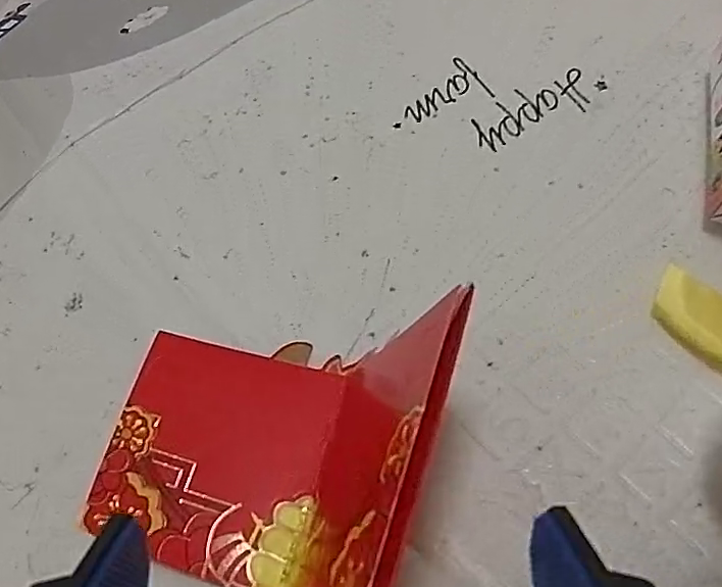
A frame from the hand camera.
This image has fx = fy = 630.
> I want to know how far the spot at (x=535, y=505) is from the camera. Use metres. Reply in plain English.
In camera coordinates, the spot at (x=535, y=505) has a depth of 0.192 metres.
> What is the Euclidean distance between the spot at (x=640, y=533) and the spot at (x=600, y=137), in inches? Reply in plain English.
From the spot at (x=640, y=533) to the spot at (x=600, y=137) it is 7.2 inches.
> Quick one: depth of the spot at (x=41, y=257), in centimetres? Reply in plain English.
From the lens, the spot at (x=41, y=257) is about 29.6 centimetres away.
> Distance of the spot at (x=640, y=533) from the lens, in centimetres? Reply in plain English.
In this image, the depth of the spot at (x=640, y=533) is roughly 17.9 centimetres.
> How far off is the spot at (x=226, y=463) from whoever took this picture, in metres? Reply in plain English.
The spot at (x=226, y=463) is at a depth of 0.208 metres.
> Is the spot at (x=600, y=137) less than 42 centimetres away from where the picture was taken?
Yes
